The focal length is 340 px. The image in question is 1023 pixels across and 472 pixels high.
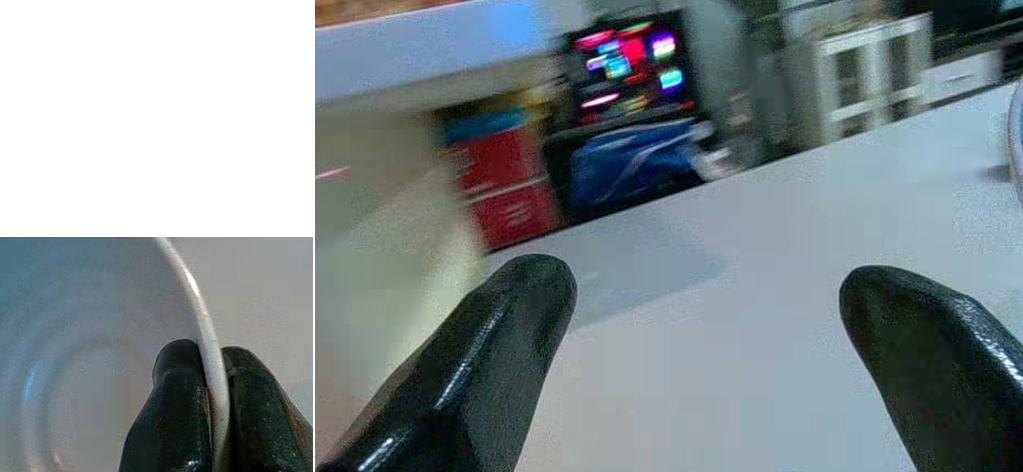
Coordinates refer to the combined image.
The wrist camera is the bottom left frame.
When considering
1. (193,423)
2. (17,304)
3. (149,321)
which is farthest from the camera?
(17,304)

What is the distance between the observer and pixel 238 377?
0.228ft

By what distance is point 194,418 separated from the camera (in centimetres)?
6.1

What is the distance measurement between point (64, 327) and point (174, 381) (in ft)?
0.294

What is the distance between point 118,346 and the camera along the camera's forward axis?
135 millimetres

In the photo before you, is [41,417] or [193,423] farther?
[41,417]

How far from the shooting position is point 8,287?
141mm

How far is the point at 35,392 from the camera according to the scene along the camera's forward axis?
0.153m

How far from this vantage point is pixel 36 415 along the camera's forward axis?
153 mm

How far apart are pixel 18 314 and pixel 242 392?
0.372 feet

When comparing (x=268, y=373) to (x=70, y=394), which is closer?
(x=268, y=373)

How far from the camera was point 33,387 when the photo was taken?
15.4 centimetres

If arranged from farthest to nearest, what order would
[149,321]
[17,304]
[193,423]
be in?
[17,304] > [149,321] > [193,423]

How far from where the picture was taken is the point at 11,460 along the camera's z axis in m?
0.153

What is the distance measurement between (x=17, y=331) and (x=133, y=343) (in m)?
0.056

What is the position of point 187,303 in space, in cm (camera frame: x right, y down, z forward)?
(0.7, -1.1, 7.3)

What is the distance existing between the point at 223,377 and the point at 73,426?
92 millimetres

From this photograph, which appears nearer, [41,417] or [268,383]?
[268,383]

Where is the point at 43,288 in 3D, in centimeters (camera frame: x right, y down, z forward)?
(-4.6, -2.7, 14.0)

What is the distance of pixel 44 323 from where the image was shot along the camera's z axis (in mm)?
147

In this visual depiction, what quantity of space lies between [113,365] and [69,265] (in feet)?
0.138

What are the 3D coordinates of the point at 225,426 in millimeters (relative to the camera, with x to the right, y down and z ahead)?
(14, 14, 66)
